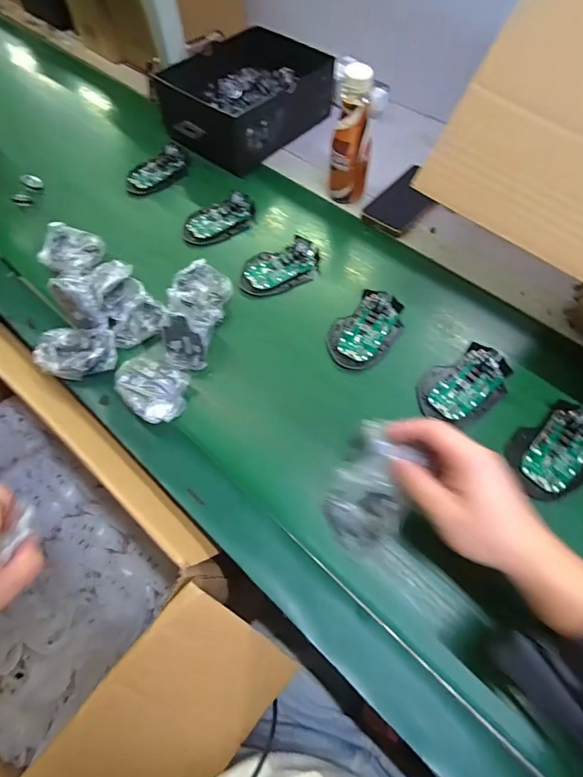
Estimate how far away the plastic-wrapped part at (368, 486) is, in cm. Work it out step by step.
Opposite edges: (400, 444), (348, 548)
True size: about 11.1 cm
Size in pixels = sqrt((400 - 348)^2 + (548 - 444)^2) = 116 px
Focal length: about 400 px
Distance = focal length * true size / size in pixels = 400 * 11.1 / 116 = 38.3 cm
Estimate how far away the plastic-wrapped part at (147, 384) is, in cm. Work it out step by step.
Opposite edges: (114, 386), (188, 386)
True size: about 8.5 cm
Size in pixels = 188 - 114 = 74 px
Distance = focal length * true size / size in pixels = 400 * 8.5 / 74 = 45.9 cm
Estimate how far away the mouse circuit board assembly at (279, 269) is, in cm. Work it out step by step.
Opposite edges: (240, 289), (318, 250)
True size: about 12.0 cm
Size in pixels = sqrt((318 - 240)^2 + (289 - 250)^2) = 87 px
Distance = focal length * true size / size in pixels = 400 * 12.0 / 87 = 55.2 cm
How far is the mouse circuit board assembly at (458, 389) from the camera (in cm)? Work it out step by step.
Opposite edges: (422, 414), (505, 359)
True size: about 11.4 cm
Size in pixels = sqrt((505 - 422)^2 + (414 - 359)^2) = 100 px
Distance = focal length * true size / size in pixels = 400 * 11.4 / 100 = 45.6 cm
